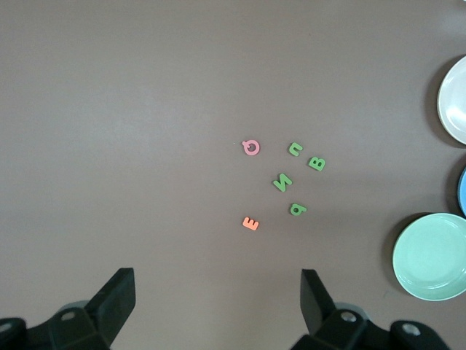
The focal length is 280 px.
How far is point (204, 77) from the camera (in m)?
0.598
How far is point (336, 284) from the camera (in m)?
0.645
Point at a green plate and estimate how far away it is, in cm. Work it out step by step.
Location: (429, 251)
Opposite edges: (429, 214), (429, 300)
Size in the image = 300 − 214 = 86 px
True size ≈ 19.2 cm
Depth = focal length × true size / size in the image = 280 × 19.2 / 86 = 62.5 cm
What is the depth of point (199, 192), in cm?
62.3
